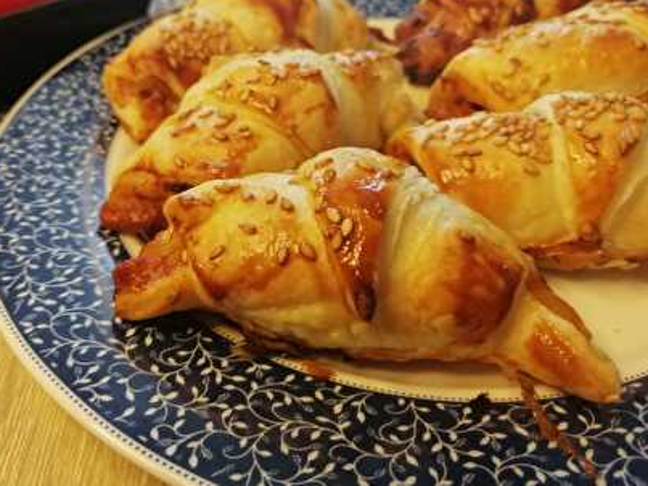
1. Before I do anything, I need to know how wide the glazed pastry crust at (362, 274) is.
About 0.050 m
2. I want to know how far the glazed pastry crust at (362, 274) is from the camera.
About 0.296 m
